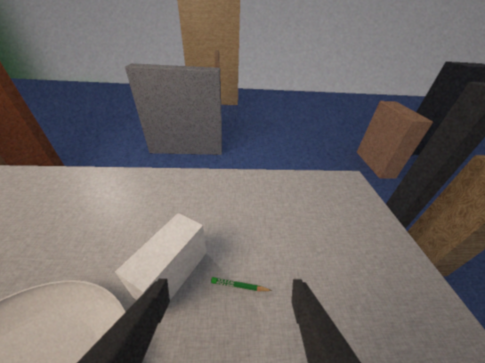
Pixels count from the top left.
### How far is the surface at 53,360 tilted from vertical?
approximately 90 deg

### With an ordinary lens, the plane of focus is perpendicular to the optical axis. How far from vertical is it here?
approximately 39 deg

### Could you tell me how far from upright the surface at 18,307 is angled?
approximately 64 deg

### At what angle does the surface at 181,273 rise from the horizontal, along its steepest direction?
approximately 90 deg

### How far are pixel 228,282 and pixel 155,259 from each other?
approximately 11.2 centimeters

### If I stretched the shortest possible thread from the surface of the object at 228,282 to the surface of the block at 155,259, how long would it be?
approximately 3.4 centimeters

